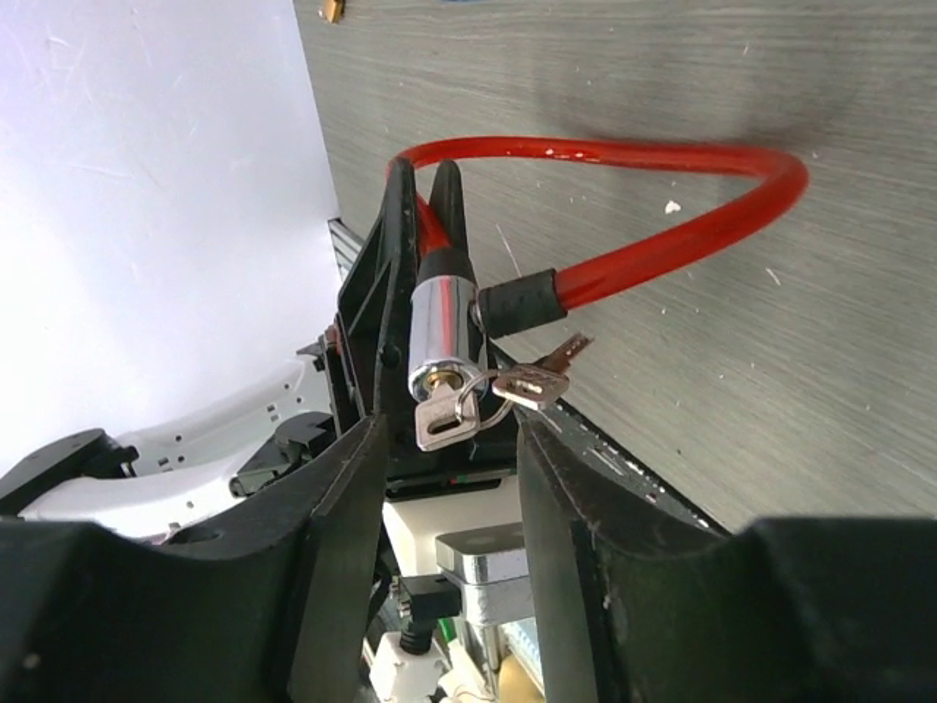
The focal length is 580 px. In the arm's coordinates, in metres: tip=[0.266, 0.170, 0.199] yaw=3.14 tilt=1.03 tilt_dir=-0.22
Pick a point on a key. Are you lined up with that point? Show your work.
Key: pixel (439, 425)
Spot straight below the gripper: (866, 242)
Error right in the image ≈ -0.012 m
Error up in the image ≈ -0.010 m
Image right, in the arm's axes = (cos(yaw), sin(yaw)) = (cos(3.14), sin(3.14)) = (-1.000, 0.002)
Image up, in the arm's axes = (-sin(yaw), cos(yaw)) = (-0.002, -1.000)
Move = error right × image right + error up × image up = -0.012 × (-1.000, 0.002) + (-0.010) × (-0.002, -1.000) = (0.012, 0.010) m
New position = tip + move = (0.266, 0.170) + (0.012, 0.010) = (0.278, 0.180) m
Distance to move = √(0.012² + 0.010²) = 0.016 m
Lined up (within 0.02 m)? 0.016 < 0.02, so yes
